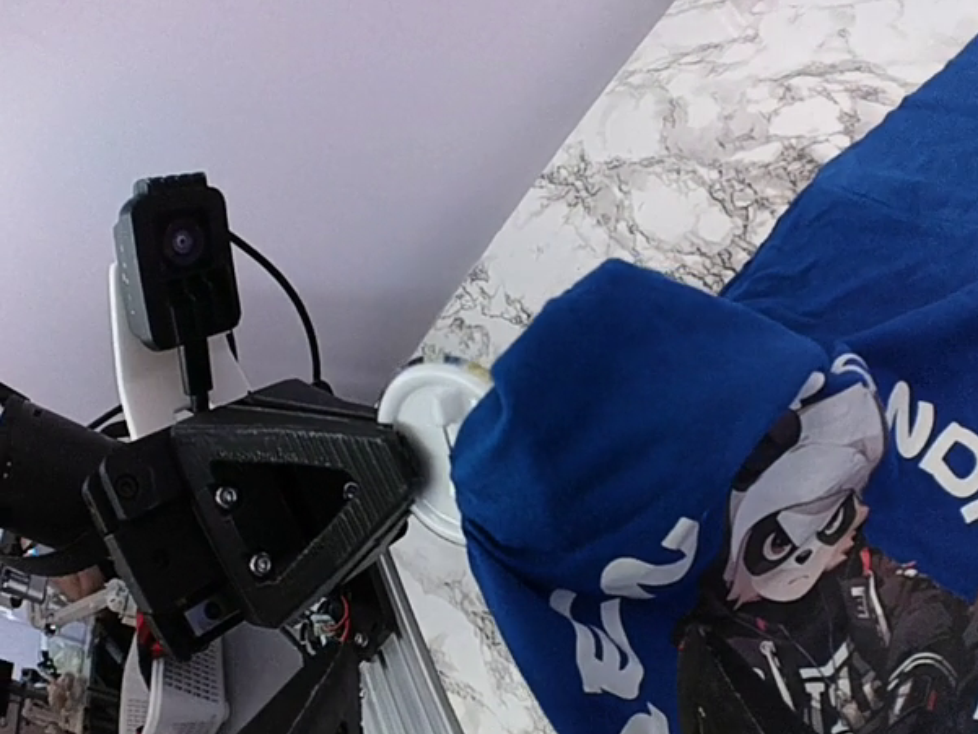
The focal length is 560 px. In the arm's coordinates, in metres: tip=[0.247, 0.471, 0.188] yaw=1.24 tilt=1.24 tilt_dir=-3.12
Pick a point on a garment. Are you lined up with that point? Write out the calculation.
Garment: at (863, 591)
Going straight down, the gripper lands at: (794, 678)
Gap right in the picture ~ 0.035 m
Gap up in the picture ~ 0.028 m
Picture right, in the arm's axes = (cos(yaw), sin(yaw)) = (cos(1.24), sin(1.24)) = (0.325, 0.946)
Picture up, in the arm's axes = (-sin(yaw), cos(yaw)) = (-0.946, 0.325)
Move = gap right * picture right + gap up * picture up = 0.035 * (0.325, 0.946) + 0.028 * (-0.946, 0.325) = (-0.015, 0.042) m
Goal = tip + move = (0.247, 0.471) + (-0.015, 0.042) = (0.232, 0.513) m
Length of the move = sqrt((-0.015)**2 + 0.042**2) = 0.045 m
Lined up (within 0.02 m)? 0.045 >= 0.02, so no
